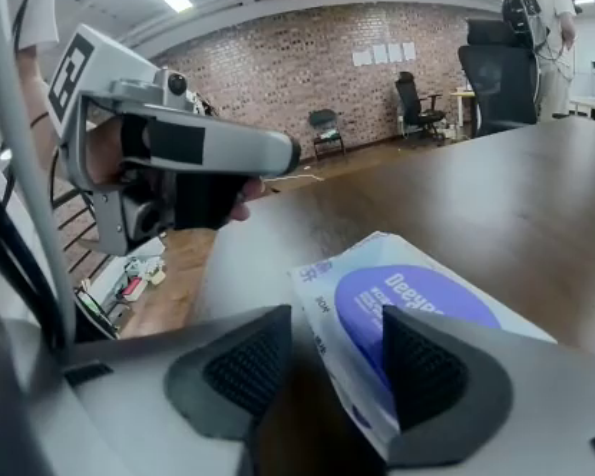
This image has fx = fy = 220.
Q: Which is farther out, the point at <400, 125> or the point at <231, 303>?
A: point at <400, 125>
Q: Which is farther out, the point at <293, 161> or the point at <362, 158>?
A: point at <362, 158>
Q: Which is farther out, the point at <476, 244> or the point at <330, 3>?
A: point at <330, 3>
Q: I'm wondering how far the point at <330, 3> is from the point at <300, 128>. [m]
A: 2.0
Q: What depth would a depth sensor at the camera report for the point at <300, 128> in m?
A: 3.1
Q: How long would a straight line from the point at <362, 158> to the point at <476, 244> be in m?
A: 3.1
